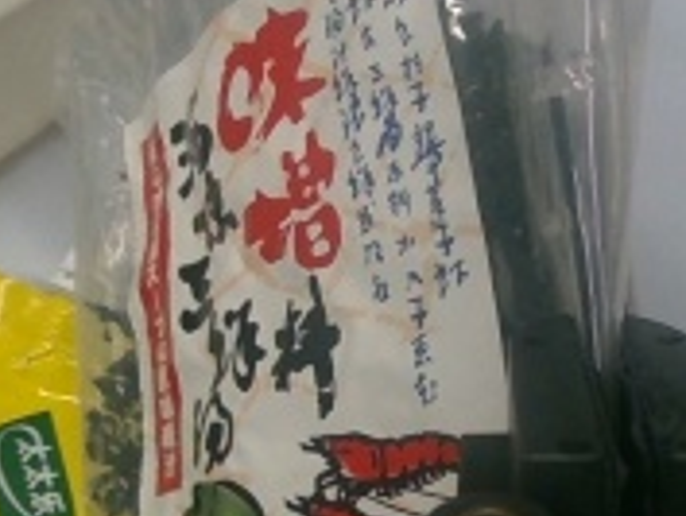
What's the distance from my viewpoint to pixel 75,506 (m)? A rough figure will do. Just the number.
0.24

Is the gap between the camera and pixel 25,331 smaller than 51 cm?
yes

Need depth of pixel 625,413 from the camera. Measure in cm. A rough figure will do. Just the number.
8

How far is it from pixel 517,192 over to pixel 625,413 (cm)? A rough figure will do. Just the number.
3

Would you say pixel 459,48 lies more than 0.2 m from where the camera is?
no

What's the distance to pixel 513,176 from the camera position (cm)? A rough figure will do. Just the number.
9

